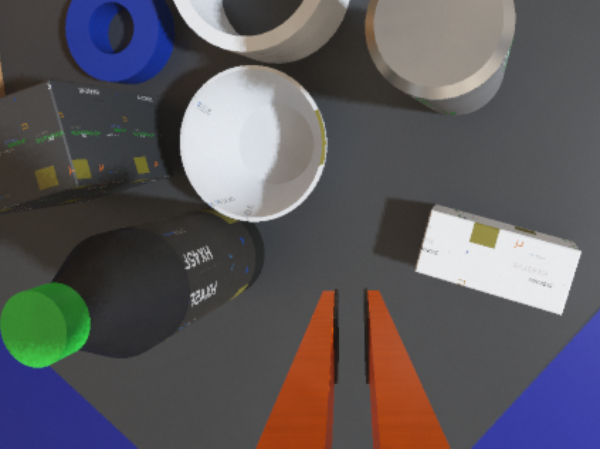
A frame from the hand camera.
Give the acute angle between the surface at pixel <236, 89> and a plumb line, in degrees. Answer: 23
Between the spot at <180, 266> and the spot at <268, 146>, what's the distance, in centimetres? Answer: 11
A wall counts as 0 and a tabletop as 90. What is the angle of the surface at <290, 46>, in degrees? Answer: 1
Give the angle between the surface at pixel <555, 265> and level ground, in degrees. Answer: 0
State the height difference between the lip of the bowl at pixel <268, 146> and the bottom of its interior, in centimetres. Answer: 4
